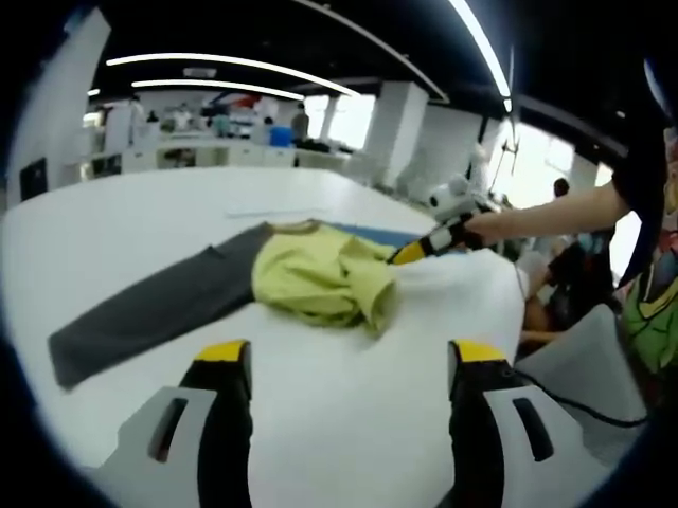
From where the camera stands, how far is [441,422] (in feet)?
0.52

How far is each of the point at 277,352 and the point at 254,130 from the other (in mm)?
3158

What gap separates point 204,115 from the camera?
411.2 centimetres

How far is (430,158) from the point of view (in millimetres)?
4448

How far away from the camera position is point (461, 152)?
3983mm

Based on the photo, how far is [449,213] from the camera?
1.211 feet

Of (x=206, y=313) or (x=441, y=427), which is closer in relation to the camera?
(x=441, y=427)

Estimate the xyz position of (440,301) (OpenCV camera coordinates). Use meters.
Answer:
(0.155, 0.089, 0.351)

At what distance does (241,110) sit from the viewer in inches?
183.02

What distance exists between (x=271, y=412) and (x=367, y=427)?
0.271 ft

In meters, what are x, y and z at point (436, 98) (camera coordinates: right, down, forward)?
(2.001, -3.373, 3.965)

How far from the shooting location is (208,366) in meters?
0.07

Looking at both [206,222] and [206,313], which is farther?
[206,222]

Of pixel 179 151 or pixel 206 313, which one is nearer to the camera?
pixel 206 313

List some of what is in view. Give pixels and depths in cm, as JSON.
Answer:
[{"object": "broad white worktop", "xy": [318, 413], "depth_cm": 15.4}]

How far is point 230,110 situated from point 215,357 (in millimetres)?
6457

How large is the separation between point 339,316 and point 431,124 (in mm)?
5302

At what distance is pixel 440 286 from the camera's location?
15.58 inches
